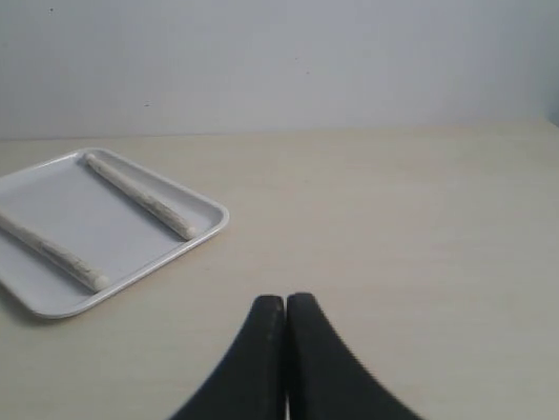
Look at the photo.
Q: How far back from the lens is the spot at [418, 196]? Measure in inches. Reply in plain English.
A: The distance between the camera and the spot at [418, 196] comes out to 21.6 inches.
Q: Quick sanity check: the spot at [310, 213] more than 40 inches out from the camera? Answer yes or no.
A: No.
Q: Between the spot at [431, 321] and the spot at [448, 340], how far is it? Measure in inches. Reply in plain English.
A: The distance from the spot at [448, 340] to the spot at [431, 321] is 0.8 inches.
Q: Find the depth of the spot at [265, 413]. Measure in inches. Reply in plain English.
A: The camera sees the spot at [265, 413] at a depth of 2.9 inches.
Q: Give the range difference of the spot at [61, 8] relative to the spot at [431, 321]. Measure in inches. Reply in plain English.
A: The spot at [61, 8] is more remote from the camera than the spot at [431, 321] by 7.9 inches.
Q: distance from camera to the spot at [448, 340]? Measure in inches. Reply in plain English.
A: The spot at [448, 340] appears at a camera distance of 14.7 inches.
Q: Range to the spot at [158, 393]? Measure in inches. Reply in plain English.
A: The photo places the spot at [158, 393] at a depth of 13.3 inches.
